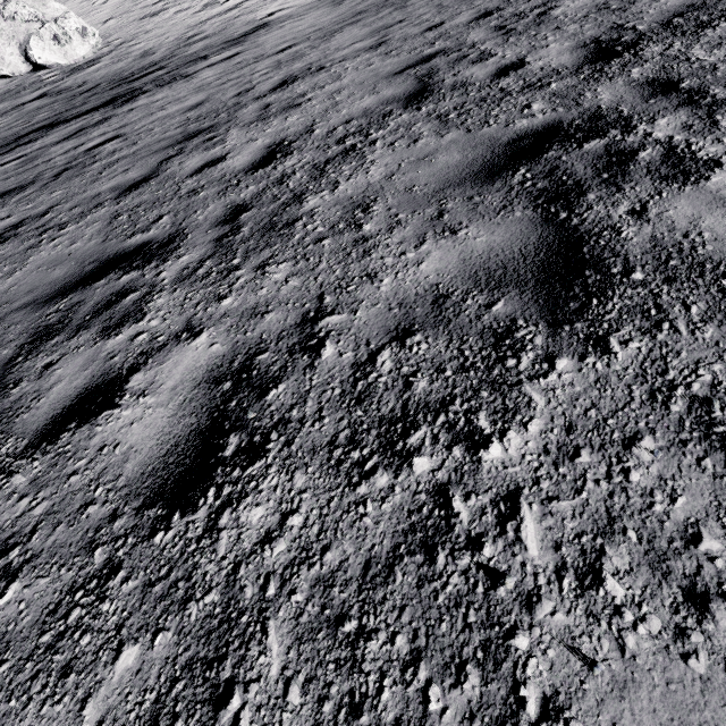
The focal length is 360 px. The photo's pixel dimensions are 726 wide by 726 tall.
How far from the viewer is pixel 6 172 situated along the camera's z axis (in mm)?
8156

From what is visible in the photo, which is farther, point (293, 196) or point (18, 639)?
point (293, 196)

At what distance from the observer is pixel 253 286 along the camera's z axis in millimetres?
2715

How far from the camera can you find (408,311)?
2146mm

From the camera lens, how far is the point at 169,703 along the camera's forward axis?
1186 millimetres

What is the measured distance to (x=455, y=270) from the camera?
7.52 ft

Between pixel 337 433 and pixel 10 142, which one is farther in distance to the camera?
pixel 10 142

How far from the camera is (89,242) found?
13.7ft

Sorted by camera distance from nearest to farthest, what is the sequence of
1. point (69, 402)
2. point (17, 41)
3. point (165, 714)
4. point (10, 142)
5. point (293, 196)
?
point (165, 714)
point (69, 402)
point (293, 196)
point (10, 142)
point (17, 41)

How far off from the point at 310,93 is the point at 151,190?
3323mm

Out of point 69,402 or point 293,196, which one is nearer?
point 69,402

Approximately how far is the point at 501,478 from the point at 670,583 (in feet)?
1.79

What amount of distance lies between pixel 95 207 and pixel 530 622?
6470 millimetres

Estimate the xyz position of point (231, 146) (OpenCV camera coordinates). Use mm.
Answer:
(-1926, -3177, 5336)

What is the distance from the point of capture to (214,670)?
3.99 ft

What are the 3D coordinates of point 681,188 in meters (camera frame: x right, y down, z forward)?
(1.99, -1.09, 2.27)

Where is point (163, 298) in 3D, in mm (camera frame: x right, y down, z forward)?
(-1592, -512, 2902)

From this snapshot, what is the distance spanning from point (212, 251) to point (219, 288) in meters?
0.67

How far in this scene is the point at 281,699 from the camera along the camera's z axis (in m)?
1.13

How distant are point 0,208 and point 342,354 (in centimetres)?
779

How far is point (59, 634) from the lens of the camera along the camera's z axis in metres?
1.41

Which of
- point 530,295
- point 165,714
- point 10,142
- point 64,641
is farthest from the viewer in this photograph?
point 10,142

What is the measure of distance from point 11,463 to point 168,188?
3.98 m
